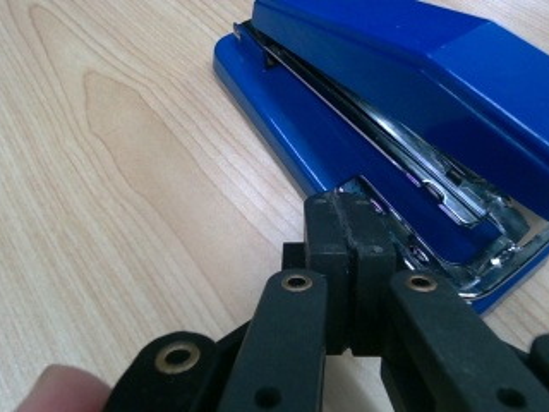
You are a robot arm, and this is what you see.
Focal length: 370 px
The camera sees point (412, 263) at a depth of 0.09 m.
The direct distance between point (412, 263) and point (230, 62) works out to 0.10 m.
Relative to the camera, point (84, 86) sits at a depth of 0.16 m.
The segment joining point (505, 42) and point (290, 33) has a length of 0.06 m.
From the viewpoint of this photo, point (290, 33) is 0.12 m away.
